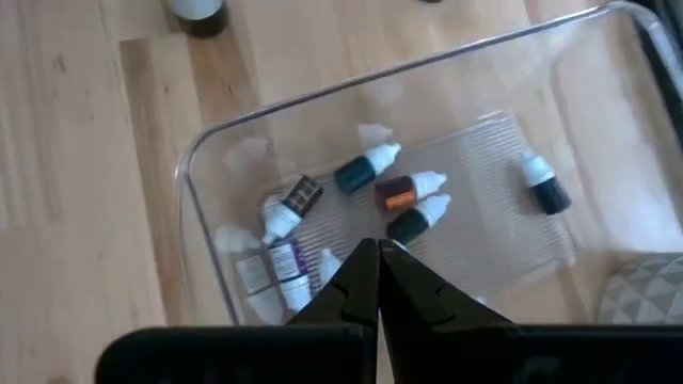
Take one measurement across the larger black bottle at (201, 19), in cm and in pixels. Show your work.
Actual size ≈ 3.1 cm
Edge pixels: (178, 19), (226, 19)
Size in pixels = 226 - 178 = 48 px
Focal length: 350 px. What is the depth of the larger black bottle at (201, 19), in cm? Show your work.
Depth = focal length * actual size / size in pixels = 350 * 3.1 / 48 = 22.6 cm
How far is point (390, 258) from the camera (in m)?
0.088
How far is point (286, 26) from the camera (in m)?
0.251
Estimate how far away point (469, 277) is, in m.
0.240
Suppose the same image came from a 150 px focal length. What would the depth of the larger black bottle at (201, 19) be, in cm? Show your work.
Depth = focal length * actual size / size in pixels = 150 * 3.1 / 48 = 9.7 cm
